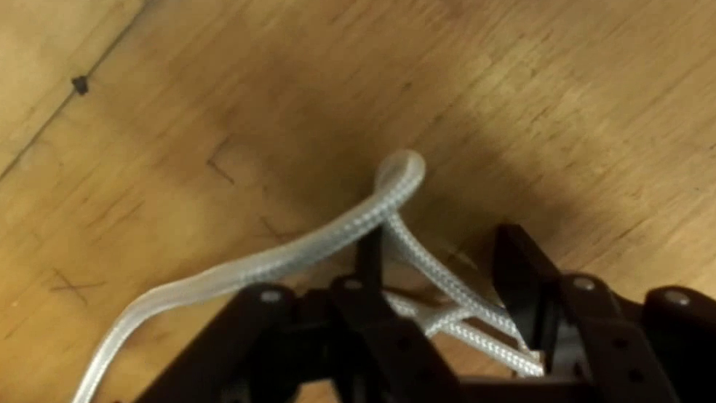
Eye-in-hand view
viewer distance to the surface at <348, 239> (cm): 15.7
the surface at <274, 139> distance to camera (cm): 15.6
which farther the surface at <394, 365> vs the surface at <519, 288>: surface at <519, 288>
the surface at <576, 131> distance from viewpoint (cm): 15.9
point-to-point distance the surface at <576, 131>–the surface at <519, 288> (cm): 5.0
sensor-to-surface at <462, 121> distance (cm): 15.6
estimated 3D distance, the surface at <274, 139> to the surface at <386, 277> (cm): 5.7
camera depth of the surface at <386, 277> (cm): 17.4
